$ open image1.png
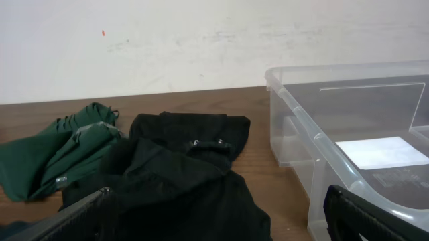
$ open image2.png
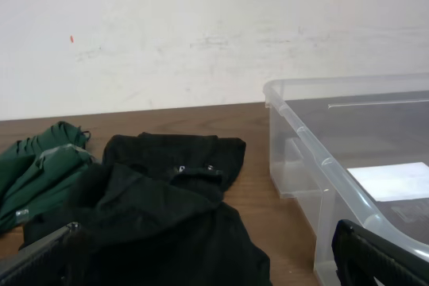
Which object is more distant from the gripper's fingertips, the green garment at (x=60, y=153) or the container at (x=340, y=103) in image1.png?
The container
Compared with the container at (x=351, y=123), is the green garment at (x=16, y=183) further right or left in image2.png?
Left
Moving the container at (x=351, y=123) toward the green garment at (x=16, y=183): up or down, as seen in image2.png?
Down
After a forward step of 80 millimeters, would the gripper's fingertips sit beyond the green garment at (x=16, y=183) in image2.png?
No
